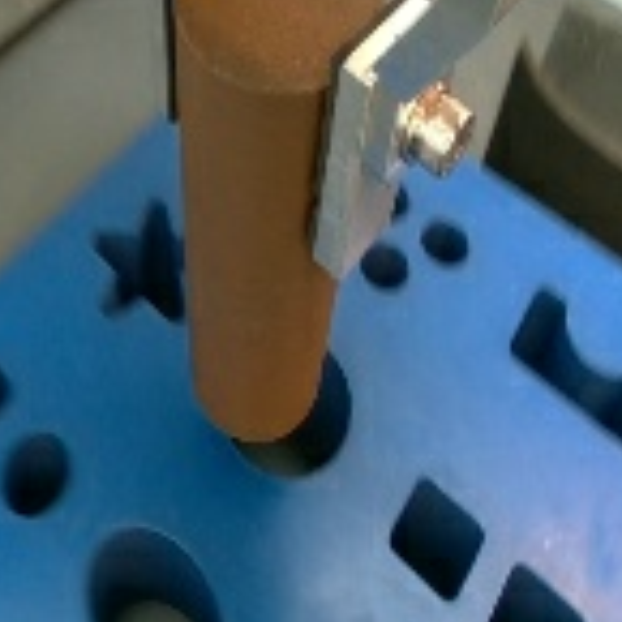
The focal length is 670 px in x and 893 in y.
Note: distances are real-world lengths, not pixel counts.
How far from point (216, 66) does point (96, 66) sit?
0.278 meters

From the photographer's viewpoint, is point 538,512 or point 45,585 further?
point 538,512

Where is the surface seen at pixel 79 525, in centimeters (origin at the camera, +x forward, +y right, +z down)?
(19.7, -7.0, 4.9)

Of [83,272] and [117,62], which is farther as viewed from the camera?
[117,62]

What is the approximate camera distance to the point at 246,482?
21.0 cm

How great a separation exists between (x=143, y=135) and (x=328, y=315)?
140 millimetres

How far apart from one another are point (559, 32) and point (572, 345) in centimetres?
17.1

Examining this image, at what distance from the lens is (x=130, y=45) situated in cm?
37.5

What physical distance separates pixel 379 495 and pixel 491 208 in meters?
0.109

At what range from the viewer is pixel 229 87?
11.7 cm

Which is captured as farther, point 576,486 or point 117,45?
point 117,45

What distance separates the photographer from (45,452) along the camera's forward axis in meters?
0.214

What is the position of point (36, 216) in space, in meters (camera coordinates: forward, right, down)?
(0.312, -0.133, -0.034)

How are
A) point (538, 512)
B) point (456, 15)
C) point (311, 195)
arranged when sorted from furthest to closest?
point (538, 512), point (311, 195), point (456, 15)

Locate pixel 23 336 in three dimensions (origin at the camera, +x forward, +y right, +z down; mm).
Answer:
(224, -100, 7)

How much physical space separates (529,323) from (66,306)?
6.83 inches

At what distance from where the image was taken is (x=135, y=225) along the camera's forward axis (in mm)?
253

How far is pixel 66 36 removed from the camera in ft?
1.223

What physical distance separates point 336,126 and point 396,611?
4.71 inches

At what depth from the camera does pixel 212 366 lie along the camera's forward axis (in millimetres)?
175

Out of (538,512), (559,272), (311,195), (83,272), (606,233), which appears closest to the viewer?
(311,195)

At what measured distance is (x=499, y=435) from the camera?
229mm

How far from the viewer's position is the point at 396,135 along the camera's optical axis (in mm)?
120
